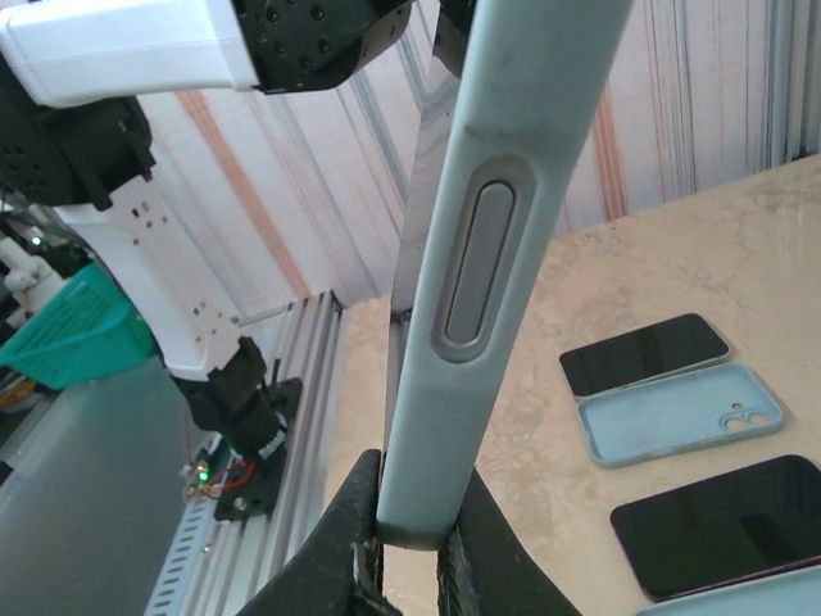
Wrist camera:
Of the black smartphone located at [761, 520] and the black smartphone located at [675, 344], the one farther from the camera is the black smartphone located at [675, 344].
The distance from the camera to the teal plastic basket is 988 millimetres.
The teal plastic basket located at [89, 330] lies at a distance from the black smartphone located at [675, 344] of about 1019 millimetres.
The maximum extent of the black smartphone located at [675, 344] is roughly 146 millimetres.
